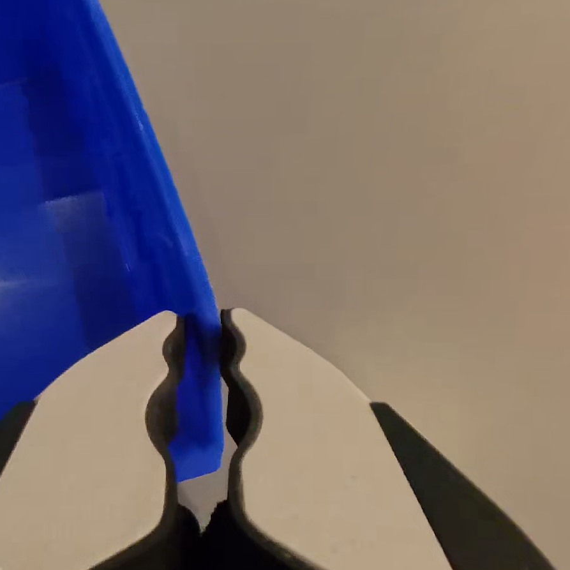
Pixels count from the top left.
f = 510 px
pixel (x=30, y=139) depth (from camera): 28.7 centimeters
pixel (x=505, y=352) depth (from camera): 23.8 centimeters
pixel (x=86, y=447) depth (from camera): 7.8 centimeters
